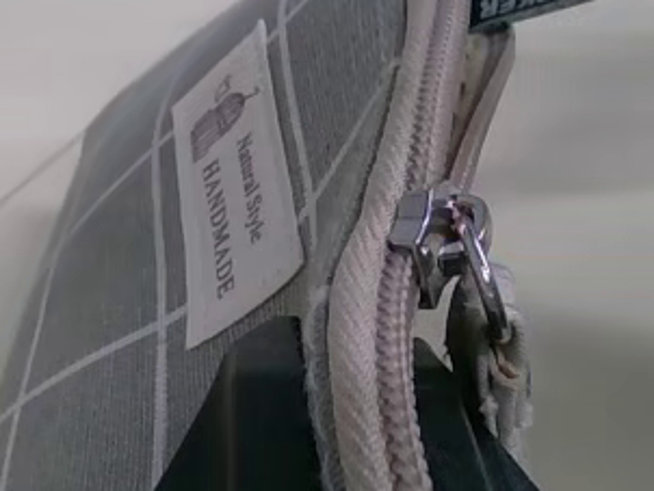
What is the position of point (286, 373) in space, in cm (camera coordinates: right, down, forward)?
(-0.4, 1.1, 7.6)

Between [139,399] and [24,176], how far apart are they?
0.177 meters

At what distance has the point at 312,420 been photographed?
0.232 feet

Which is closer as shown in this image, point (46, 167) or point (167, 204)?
point (167, 204)

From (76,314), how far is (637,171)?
168mm

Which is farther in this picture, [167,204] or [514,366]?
[167,204]

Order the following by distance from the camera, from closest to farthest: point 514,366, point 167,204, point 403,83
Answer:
point 514,366 < point 403,83 < point 167,204

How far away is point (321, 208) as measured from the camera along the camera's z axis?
0.113 meters

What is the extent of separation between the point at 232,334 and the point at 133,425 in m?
0.021

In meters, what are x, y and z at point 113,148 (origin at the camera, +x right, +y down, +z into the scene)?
(-0.047, -0.021, 0.186)

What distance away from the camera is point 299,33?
0.145m

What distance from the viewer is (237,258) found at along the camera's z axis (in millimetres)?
123

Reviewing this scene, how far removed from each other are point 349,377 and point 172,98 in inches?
4.53

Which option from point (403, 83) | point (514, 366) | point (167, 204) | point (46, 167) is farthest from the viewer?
point (46, 167)

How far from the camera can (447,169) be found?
0.323 feet

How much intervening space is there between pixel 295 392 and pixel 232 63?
98 millimetres

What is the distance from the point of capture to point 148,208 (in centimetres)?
15.4

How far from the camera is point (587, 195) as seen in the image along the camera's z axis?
0.243 m

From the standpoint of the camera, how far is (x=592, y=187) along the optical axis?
247 mm

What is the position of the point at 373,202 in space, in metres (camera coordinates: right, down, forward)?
(0.005, -0.004, 0.089)

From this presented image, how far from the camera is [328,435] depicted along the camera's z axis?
0.226ft

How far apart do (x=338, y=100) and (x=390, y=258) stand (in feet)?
0.155
